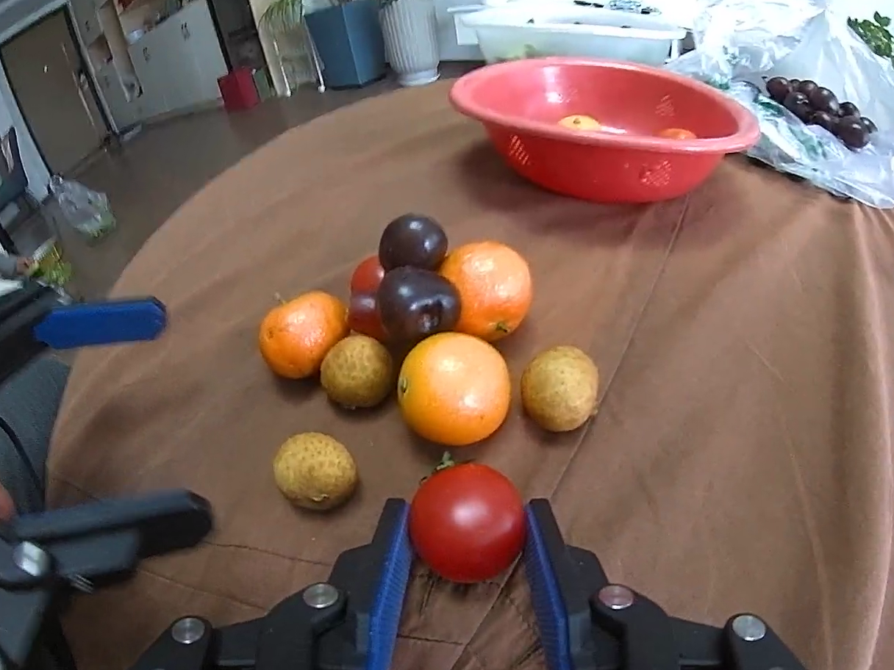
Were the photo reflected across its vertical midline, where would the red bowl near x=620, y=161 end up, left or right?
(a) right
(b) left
b
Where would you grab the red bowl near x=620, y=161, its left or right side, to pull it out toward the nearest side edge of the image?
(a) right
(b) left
a
